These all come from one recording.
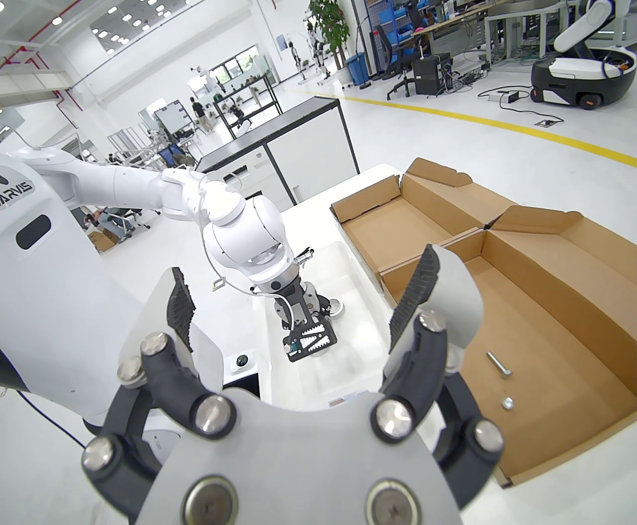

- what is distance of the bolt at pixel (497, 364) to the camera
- Along the camera's viewing axis, the bolt at pixel (497, 364) is 0.33 m out.
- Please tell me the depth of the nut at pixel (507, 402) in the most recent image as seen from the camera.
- From where the picture was taken, the nut at pixel (507, 402) in the most recent image is about 0.29 m away.
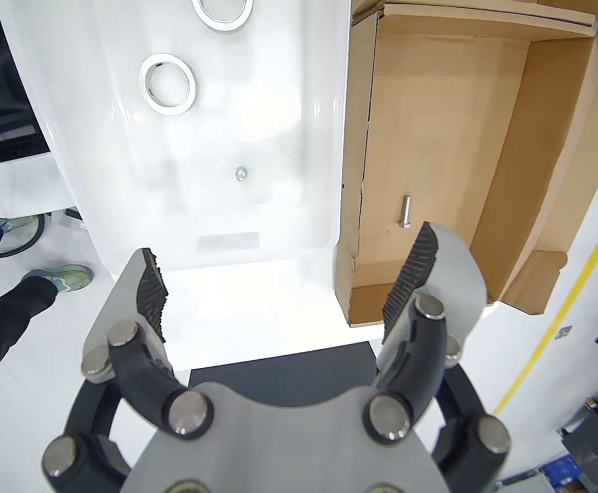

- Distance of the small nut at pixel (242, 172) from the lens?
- As far as I can tell, the small nut at pixel (242, 172) is 0.28 m from the camera.
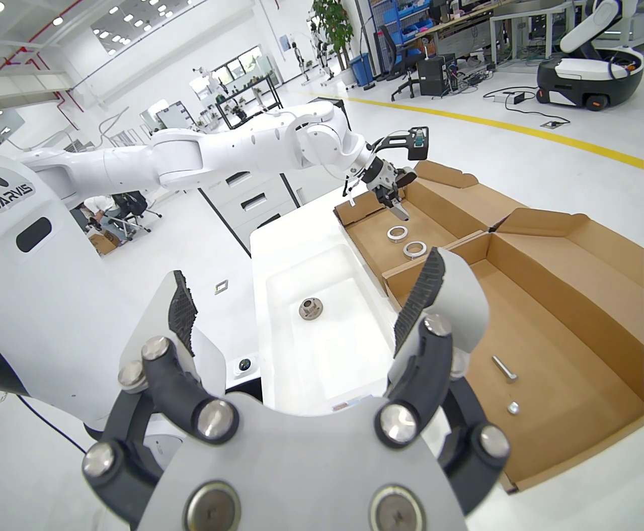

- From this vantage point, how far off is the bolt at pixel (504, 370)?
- From where the picture was taken, the bolt at pixel (504, 370) is about 0.32 m away.
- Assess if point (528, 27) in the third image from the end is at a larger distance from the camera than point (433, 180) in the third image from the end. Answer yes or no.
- Yes
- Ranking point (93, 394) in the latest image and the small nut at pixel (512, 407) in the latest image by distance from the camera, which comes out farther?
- For point (93, 394) in the latest image versus the small nut at pixel (512, 407) in the latest image, the deeper object is point (93, 394) in the latest image.
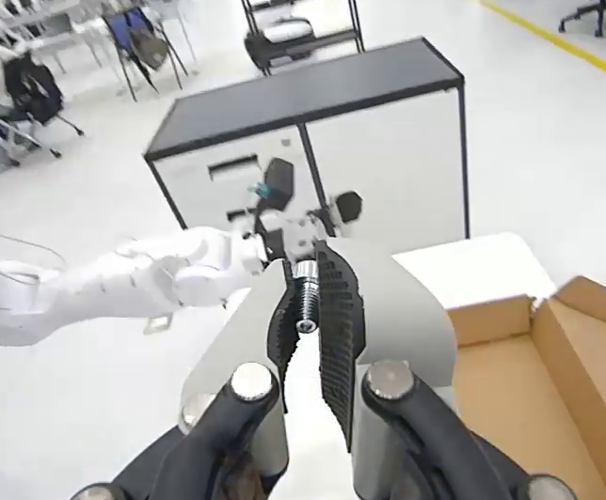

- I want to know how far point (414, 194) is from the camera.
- The range from the camera to point (414, 194) is 1.13 m.
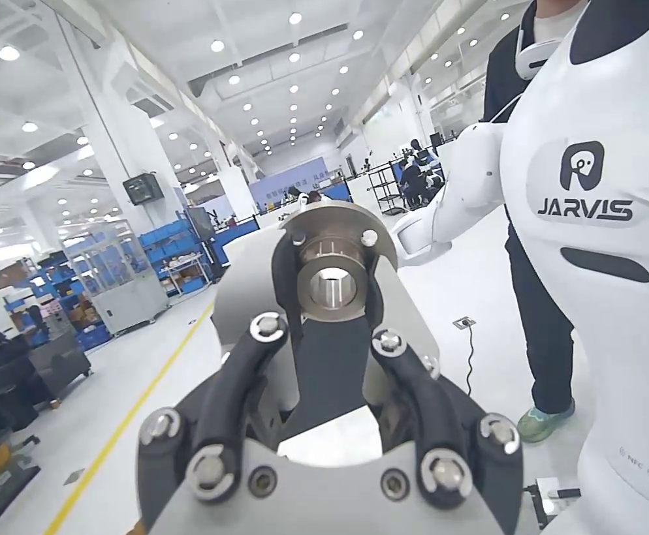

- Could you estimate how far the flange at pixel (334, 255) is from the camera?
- The distance from the camera to the flange at pixel (334, 255) is 0.13 m.
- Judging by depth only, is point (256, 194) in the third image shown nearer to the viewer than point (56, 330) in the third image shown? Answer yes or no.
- No
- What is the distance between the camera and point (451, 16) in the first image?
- The z-distance from the camera to point (451, 16) in the first image is 2.83 m.
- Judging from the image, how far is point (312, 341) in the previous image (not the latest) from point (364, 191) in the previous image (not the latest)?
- The segment joining point (312, 341) in the previous image (not the latest) and point (364, 191) in the previous image (not the latest) has a length of 0.48 m.
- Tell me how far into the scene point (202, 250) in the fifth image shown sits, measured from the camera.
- Point (202, 250) in the fifth image shown has a depth from the camera of 6.98 m.
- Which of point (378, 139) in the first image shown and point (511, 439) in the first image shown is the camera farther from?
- Depth comparison of point (378, 139) in the first image shown and point (511, 439) in the first image shown: the farther is point (378, 139) in the first image shown.
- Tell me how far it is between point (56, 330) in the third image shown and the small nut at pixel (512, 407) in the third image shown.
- A string stretched from point (56, 330) in the third image shown to the small nut at pixel (512, 407) in the third image shown would measure 0.62 m.
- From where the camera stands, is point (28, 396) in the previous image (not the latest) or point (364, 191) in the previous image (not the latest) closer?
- When point (28, 396) in the previous image (not the latest) and point (364, 191) in the previous image (not the latest) are compared by distance to the camera, the closer is point (364, 191) in the previous image (not the latest).
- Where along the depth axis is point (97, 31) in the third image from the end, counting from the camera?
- The camera sees point (97, 31) in the third image from the end at a depth of 4.46 m.
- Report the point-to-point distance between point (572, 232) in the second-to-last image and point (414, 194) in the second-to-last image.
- Measured in 3D, the distance from point (572, 232) in the second-to-last image to point (414, 194) in the second-to-last image is 1.05 m.
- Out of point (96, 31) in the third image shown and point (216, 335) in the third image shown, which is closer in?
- From the camera's viewpoint, the closer of point (96, 31) in the third image shown and point (216, 335) in the third image shown is point (216, 335) in the third image shown.
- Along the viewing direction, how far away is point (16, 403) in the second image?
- The camera is separated from point (16, 403) in the second image by 1.44 m.
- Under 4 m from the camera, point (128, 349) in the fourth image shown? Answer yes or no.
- Yes
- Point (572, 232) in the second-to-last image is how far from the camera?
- Relative to the camera, point (572, 232) in the second-to-last image sits at a depth of 1.77 m.
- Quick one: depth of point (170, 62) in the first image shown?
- Point (170, 62) in the first image shown sits 4.94 m from the camera.
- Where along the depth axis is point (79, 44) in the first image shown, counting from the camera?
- The image puts point (79, 44) in the first image shown at a depth of 4.52 m.
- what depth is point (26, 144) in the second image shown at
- The distance between the lens and point (26, 144) in the second image shown is 0.52 m.
